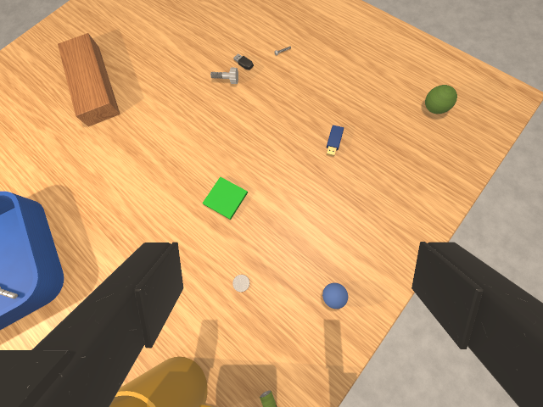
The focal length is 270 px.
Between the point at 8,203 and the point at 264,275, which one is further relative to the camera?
the point at 8,203

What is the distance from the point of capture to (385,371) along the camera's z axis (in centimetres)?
100.4

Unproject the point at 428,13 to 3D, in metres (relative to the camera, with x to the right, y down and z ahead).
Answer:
(0.906, -1.098, 1.538)

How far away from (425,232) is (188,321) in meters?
0.33

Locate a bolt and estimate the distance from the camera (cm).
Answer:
[227,75], 42.6 cm

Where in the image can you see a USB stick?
(334, 140)

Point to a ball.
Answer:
(335, 295)

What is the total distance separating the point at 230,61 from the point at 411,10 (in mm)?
1664

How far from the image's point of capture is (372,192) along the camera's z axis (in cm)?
37.1

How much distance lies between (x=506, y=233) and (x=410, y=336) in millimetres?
617

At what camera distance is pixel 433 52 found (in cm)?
44.1

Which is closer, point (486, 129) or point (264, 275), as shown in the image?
point (264, 275)

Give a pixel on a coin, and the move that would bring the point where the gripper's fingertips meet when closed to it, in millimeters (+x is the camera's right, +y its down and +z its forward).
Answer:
[241,283], offset (-50, 75, 222)

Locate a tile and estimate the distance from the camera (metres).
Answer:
(225, 197), 0.372 metres

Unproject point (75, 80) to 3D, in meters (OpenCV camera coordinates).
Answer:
(-0.310, -0.196, 0.421)

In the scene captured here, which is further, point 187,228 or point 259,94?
point 259,94

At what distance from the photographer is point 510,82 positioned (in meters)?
0.41

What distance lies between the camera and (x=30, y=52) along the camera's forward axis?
1.584 ft

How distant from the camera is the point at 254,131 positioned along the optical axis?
0.41 metres

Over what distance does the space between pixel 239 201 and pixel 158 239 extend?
0.12m

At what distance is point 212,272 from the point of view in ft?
1.14

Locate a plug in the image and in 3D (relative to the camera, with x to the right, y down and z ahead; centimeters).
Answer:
[243, 62], at (-4.6, -23.5, 44.1)

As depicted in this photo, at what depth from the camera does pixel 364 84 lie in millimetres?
427
